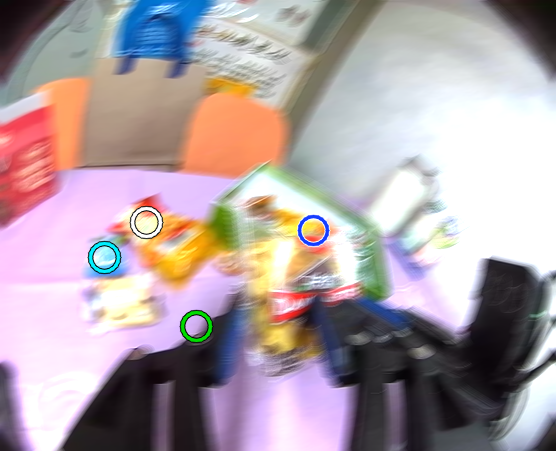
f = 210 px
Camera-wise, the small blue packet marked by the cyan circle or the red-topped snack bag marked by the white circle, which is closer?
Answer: the small blue packet
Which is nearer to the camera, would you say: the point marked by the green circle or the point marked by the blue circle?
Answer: the point marked by the green circle
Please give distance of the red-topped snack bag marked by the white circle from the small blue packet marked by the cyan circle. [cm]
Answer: 7.1 centimetres
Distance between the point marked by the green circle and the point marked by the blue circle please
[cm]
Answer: 21.1 centimetres
